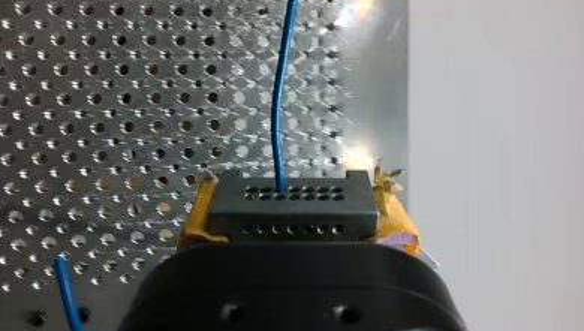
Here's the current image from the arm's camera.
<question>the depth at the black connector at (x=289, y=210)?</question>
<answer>approx. 11.5 cm</answer>
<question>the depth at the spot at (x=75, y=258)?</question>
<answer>approx. 32.4 cm</answer>
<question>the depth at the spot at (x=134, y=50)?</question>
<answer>approx. 31.6 cm</answer>
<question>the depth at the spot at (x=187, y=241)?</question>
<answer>approx. 11.5 cm</answer>
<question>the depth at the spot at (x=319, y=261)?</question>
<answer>approx. 8.4 cm</answer>
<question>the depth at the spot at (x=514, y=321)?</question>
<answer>approx. 40.5 cm</answer>
